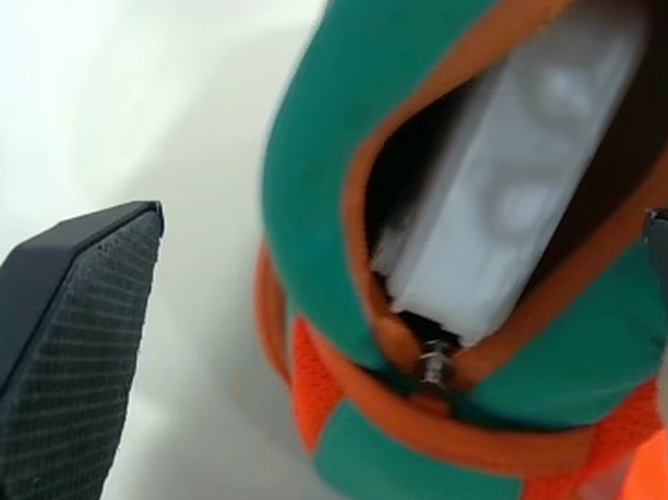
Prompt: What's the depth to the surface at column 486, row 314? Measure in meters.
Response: I'd estimate 0.128 m.

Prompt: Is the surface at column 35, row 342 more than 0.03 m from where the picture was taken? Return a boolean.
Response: true

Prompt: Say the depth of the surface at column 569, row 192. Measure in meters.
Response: 0.118 m or so.

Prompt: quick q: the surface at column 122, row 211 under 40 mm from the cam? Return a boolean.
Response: false

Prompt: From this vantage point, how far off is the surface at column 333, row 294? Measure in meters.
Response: Roughly 0.131 m from the viewpoint.

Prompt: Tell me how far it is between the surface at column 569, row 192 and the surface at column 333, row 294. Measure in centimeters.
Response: They're about 4.4 cm apart.

